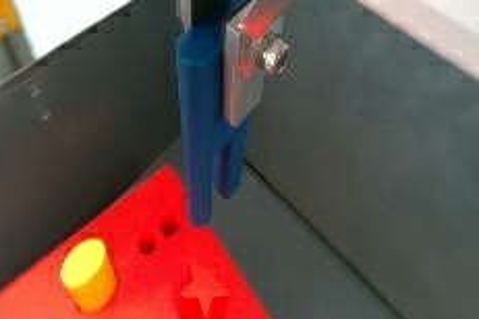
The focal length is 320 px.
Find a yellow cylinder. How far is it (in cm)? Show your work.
Pixel: (88, 274)
Endpoints: (73, 249), (107, 299)
Apparent size = √((107 - 73)² + (299 - 249)²) = 60 px
True size ≈ 4.8 cm
Distance from the camera = focal length · true size / apparent size = 320 · 4.8 / 60 = 25.6 cm
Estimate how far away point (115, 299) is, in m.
0.283
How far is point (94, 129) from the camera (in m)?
0.335
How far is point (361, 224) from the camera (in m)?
0.349
